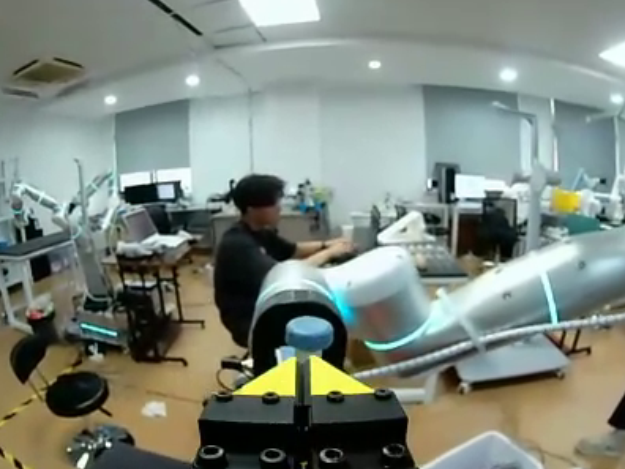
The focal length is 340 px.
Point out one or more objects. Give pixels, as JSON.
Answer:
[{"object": "blue plunger cap", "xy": [308, 333]}]

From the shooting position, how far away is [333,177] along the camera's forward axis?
4.944m

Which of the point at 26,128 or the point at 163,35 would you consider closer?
the point at 163,35

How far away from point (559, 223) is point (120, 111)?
7149 millimetres

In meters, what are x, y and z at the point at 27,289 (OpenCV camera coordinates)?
(-2.360, 0.464, 2.015)

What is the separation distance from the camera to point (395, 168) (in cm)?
485.6

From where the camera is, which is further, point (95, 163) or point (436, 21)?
point (95, 163)

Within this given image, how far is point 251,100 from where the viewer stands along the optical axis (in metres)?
4.843

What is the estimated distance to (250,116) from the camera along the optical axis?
4893 mm

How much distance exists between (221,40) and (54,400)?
334.8 cm

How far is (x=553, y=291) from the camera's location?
0.304m

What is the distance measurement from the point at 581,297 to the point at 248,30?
3377 mm

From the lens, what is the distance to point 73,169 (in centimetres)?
433.6

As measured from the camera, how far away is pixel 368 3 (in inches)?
90.70

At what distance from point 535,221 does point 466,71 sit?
2.891m

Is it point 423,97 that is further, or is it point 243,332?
point 423,97

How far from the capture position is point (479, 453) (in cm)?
96.2

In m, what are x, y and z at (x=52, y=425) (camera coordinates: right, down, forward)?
(-1.396, 1.045, 1.183)
